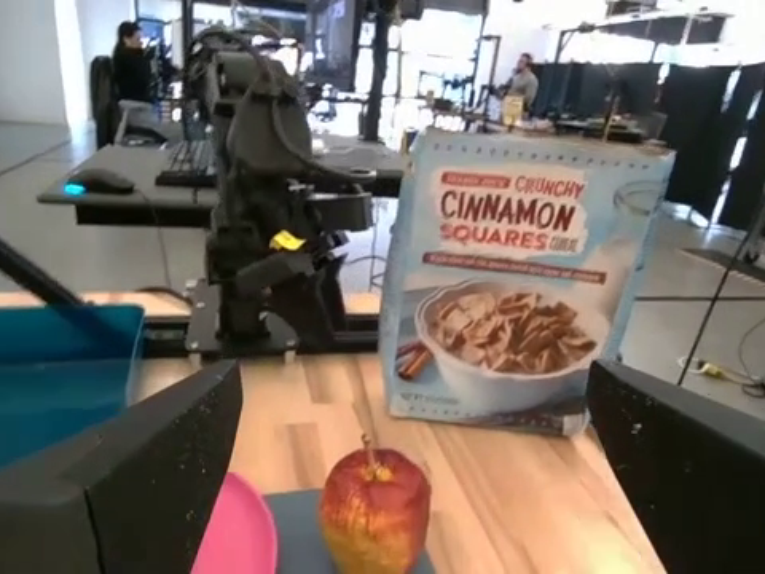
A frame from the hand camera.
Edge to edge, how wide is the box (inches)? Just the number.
8.5

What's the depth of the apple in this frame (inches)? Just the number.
12.3

